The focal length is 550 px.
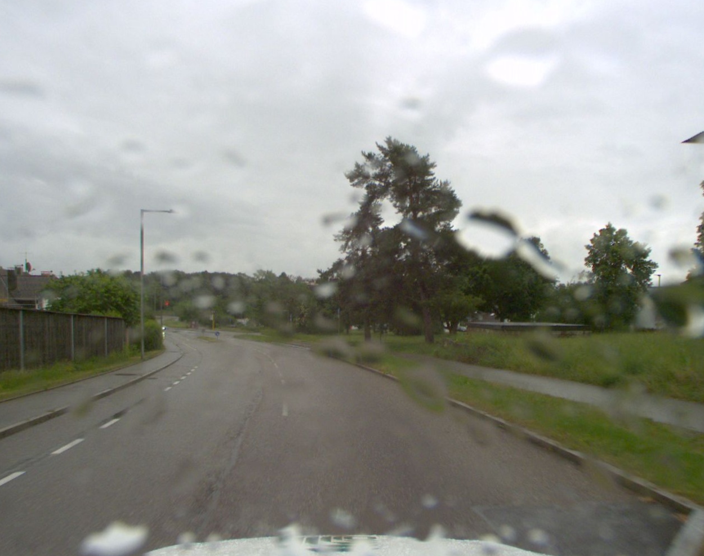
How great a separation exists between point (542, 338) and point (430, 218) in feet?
55.4

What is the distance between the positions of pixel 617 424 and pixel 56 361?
1911 centimetres

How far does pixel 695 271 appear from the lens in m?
34.5

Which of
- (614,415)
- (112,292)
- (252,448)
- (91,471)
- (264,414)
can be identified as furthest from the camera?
(112,292)

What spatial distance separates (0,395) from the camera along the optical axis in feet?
39.9

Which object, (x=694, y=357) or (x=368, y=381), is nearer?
(x=694, y=357)

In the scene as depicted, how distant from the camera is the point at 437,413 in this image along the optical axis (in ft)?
32.4

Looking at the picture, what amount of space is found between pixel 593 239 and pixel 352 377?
38.9 meters

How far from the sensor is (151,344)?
4306cm

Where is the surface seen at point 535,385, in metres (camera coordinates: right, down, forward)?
(4.37, 2.57, 13.15)

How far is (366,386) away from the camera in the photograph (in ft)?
48.2

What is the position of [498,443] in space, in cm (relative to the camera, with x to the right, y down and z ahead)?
(193, 219, 723)

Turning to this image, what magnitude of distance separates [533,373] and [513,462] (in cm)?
1181

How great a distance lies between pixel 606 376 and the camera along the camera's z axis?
1359 cm

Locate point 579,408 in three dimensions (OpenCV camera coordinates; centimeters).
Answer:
(398, 228, 966)

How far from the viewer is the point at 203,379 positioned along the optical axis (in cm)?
1819

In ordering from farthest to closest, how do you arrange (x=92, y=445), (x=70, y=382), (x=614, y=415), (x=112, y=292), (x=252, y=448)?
1. (x=112, y=292)
2. (x=70, y=382)
3. (x=614, y=415)
4. (x=92, y=445)
5. (x=252, y=448)

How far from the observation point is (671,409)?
9923 mm

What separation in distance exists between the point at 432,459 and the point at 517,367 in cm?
1300

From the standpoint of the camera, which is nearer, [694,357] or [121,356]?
[694,357]

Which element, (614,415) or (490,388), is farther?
(490,388)

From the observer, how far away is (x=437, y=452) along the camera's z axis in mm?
6820

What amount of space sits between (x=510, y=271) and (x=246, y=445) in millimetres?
41285
